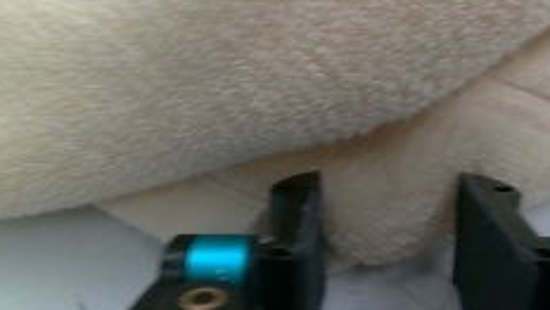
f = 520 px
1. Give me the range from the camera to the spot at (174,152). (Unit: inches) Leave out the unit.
3.7
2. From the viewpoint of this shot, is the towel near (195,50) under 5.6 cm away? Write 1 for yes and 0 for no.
0
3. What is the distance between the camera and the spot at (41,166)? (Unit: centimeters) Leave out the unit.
10.1
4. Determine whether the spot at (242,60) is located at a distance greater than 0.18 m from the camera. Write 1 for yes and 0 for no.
0
